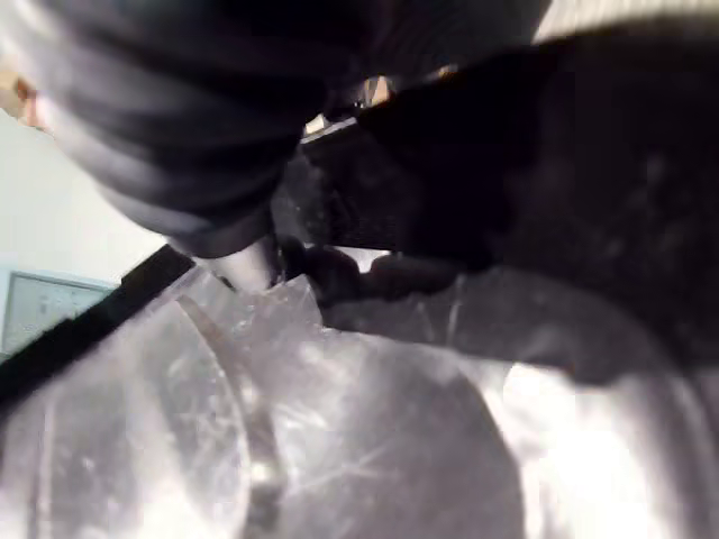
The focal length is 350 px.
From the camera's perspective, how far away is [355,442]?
11.3 cm

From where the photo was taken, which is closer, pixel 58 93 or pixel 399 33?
pixel 58 93

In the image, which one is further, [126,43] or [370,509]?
[370,509]

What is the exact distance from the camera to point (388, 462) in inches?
4.01

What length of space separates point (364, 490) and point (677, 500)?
0.088m

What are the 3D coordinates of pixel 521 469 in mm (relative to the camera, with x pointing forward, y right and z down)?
(82, 41, 42)

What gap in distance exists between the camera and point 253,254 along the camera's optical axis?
0.332ft

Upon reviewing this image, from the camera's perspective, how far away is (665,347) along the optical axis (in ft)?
0.234

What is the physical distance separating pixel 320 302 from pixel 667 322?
0.096 m

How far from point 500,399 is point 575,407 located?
0.016 m

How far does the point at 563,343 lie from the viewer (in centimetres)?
8.6

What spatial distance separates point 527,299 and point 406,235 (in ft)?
0.138

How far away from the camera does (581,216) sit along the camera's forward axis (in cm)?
9.1

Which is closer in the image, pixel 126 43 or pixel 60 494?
pixel 126 43

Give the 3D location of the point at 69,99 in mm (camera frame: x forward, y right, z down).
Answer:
(77, -60, -42)

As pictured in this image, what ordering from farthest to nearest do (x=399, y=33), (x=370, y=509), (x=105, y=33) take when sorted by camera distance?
(x=370, y=509) → (x=399, y=33) → (x=105, y=33)

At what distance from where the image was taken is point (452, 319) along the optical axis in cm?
10.6

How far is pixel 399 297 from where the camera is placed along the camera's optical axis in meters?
0.118

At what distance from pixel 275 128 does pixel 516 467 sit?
4.02 inches

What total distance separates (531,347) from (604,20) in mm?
114

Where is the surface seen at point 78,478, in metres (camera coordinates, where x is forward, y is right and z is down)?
(0.181, -0.135, 0.097)

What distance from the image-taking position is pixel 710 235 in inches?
3.62

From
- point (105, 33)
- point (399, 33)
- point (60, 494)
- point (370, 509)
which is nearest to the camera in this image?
point (105, 33)
